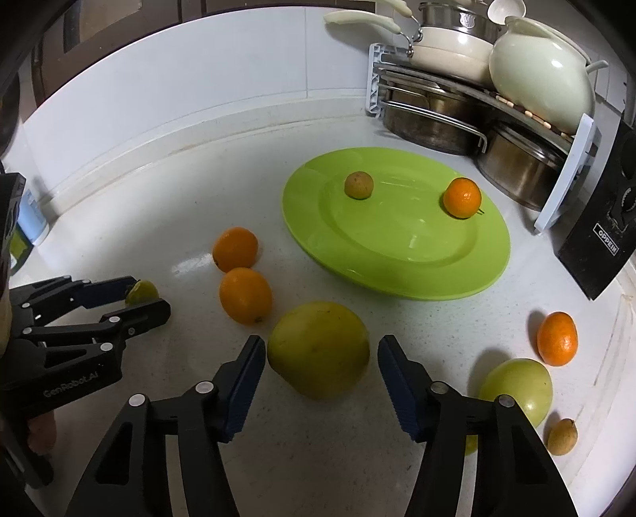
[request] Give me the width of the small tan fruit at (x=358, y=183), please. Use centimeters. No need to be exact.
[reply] I'd say 3 cm.
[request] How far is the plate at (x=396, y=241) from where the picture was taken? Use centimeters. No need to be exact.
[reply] Its depth is about 19 cm.
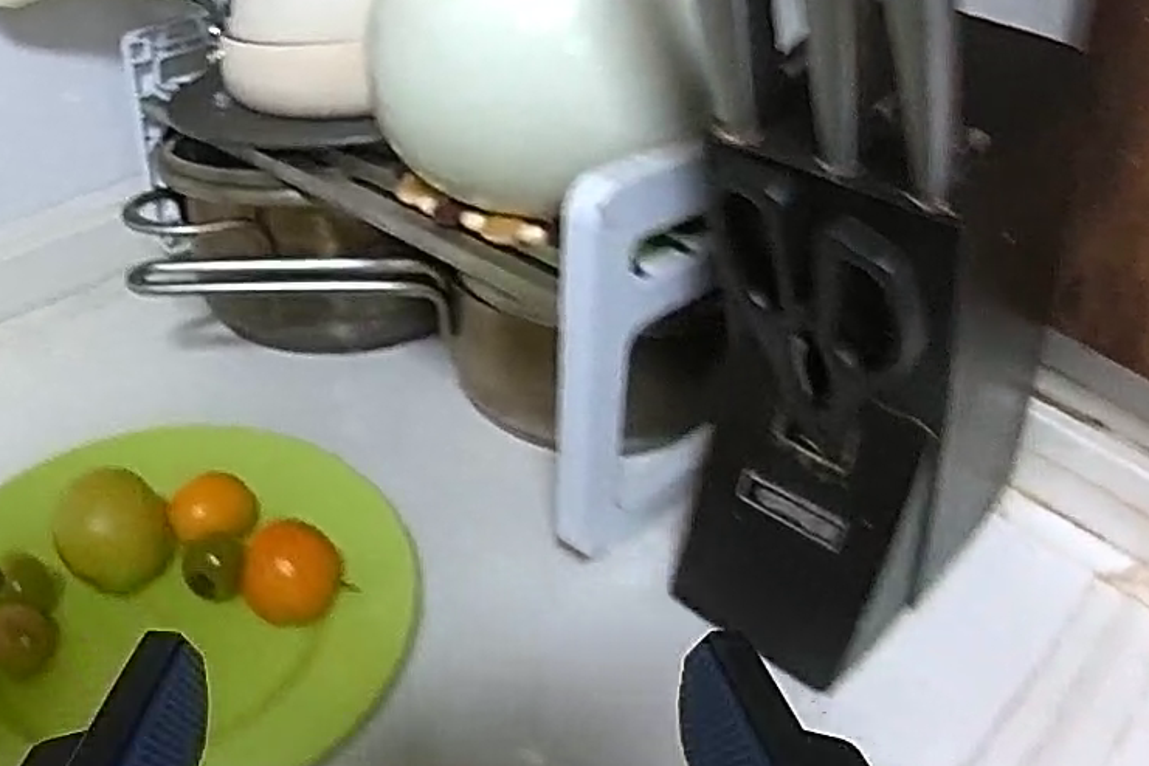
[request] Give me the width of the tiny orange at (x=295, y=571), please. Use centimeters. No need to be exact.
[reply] I'd say 4 cm.
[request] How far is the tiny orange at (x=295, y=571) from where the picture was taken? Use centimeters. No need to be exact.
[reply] Its depth is about 35 cm.
